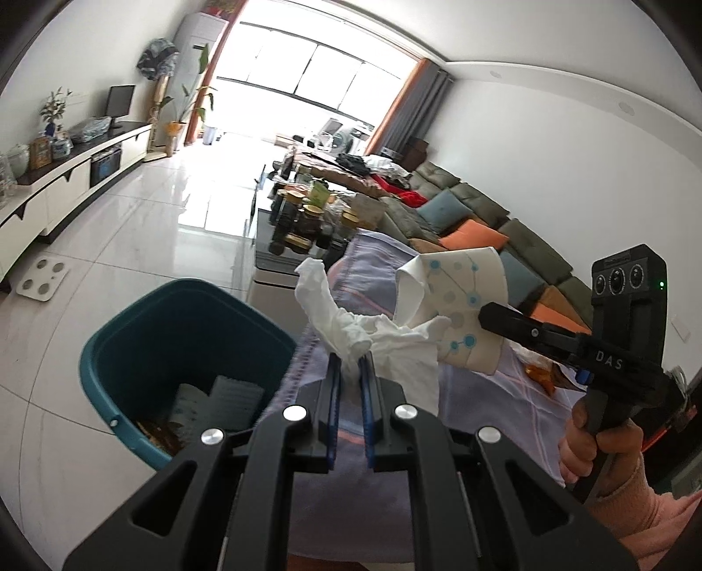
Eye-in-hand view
nearest pick (the teal bin @ (176, 352), the spot at pixel (203, 121)): teal bin @ (176, 352)
closest between the crumpled white tissue @ (351, 325) and the spot at pixel (430, 183): crumpled white tissue @ (351, 325)
nearer item, the spot at pixel (243, 137) vs the spot at pixel (141, 376): spot at pixel (141, 376)
the spot at pixel (166, 245) z distance from camera (centimetres): 120
the spot at pixel (309, 353) depth (from camera) (centimetres): 21
the crumpled white tissue @ (351, 325) ↔ the teal bin @ (176, 352) distance (centimetres): 28
camera range to the spot at pixel (138, 175) (centimetres): 157
